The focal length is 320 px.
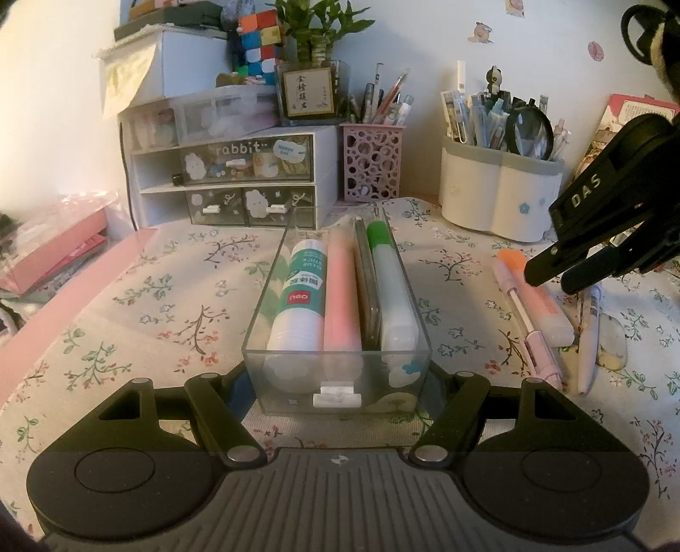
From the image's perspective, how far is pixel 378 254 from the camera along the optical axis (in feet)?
0.577

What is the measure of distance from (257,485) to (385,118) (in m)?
0.355

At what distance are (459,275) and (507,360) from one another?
3.63 inches

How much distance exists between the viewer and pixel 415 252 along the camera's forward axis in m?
0.268

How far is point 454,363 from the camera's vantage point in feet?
0.530

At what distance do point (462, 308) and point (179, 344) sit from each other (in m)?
0.183

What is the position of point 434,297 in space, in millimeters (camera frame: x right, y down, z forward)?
(66, 8, 213)

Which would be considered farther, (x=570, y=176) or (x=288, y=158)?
(x=570, y=176)

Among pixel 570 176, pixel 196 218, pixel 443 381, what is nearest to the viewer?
pixel 443 381

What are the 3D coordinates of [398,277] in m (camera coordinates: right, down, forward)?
(0.029, -0.005, 0.154)

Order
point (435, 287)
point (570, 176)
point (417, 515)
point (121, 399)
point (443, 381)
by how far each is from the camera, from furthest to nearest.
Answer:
point (570, 176) > point (435, 287) > point (443, 381) > point (121, 399) > point (417, 515)

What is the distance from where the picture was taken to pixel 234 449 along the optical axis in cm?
6.1

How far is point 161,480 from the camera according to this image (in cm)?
4.7

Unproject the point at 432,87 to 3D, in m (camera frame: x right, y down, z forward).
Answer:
(0.117, -0.253, 0.333)

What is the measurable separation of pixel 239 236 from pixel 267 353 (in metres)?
0.200

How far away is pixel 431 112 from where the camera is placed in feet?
1.154

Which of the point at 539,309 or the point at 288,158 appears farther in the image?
the point at 288,158

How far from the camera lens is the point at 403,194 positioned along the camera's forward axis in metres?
0.403

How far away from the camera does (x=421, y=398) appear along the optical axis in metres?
0.126

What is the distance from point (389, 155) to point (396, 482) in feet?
1.136

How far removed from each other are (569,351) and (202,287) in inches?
10.13

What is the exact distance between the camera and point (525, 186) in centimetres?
24.8

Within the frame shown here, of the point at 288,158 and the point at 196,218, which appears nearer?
the point at 288,158
